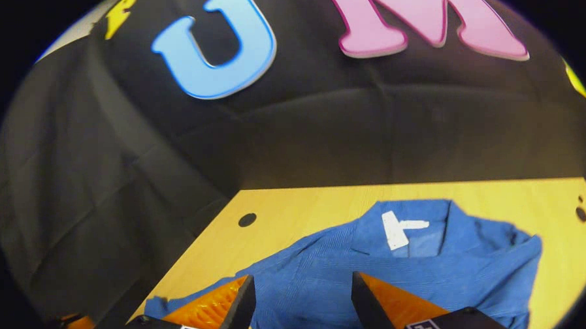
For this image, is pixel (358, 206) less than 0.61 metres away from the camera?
Yep.
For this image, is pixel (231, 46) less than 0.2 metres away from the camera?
Nope.
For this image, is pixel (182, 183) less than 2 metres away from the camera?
Yep.
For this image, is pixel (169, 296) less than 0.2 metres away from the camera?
Nope.
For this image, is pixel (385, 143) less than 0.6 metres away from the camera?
Yep.
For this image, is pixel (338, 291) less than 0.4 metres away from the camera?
Yep.
